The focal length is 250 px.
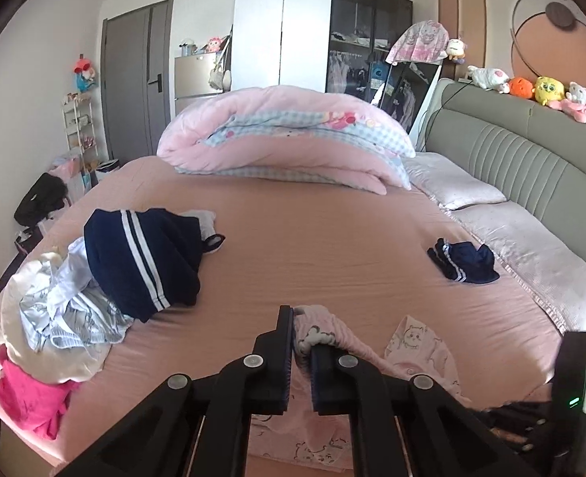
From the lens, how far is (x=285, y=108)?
2.239 ft

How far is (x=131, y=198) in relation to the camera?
0.692 meters

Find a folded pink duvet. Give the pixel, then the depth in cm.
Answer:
(286,135), 70.6 cm

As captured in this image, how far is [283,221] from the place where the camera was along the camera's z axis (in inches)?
23.47

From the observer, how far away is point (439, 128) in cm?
111.9

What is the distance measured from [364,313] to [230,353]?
21.7 cm

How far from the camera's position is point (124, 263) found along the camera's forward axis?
0.314 meters

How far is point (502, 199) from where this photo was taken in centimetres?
70.7

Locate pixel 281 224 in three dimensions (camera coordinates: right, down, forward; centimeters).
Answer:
(-2.8, -3.3, 58.4)

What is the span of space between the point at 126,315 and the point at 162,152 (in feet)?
1.757

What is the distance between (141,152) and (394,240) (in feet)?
8.315

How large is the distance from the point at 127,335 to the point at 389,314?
1.392ft

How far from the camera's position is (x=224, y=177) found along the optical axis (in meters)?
0.823

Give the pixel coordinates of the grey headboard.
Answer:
[533,155]

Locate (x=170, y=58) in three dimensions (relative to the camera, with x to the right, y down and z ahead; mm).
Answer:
(-1132, -1661, 1597)

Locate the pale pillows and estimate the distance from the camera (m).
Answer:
(462, 191), 0.745 m

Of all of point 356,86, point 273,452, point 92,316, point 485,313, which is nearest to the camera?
point 273,452

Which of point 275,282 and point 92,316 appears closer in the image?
point 92,316

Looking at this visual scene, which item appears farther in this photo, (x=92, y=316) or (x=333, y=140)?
(x=333, y=140)

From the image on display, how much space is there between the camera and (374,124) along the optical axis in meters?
0.703
